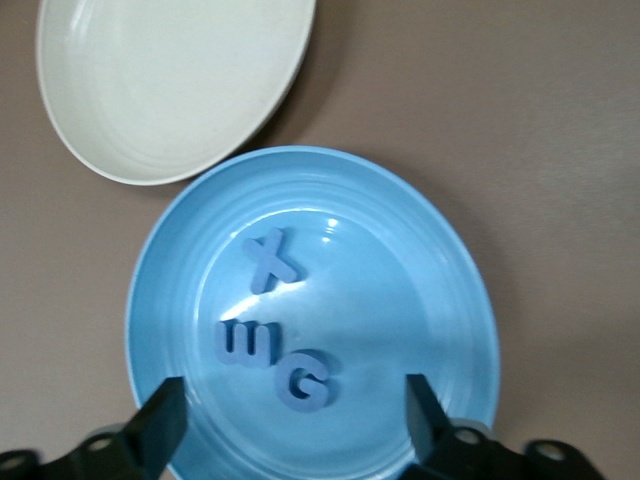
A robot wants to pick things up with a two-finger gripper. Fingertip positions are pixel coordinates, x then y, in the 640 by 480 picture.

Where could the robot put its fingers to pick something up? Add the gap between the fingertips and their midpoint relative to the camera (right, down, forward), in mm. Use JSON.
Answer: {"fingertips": [[276, 338], [334, 426]], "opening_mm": 54, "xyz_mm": [-10, 73, 204]}

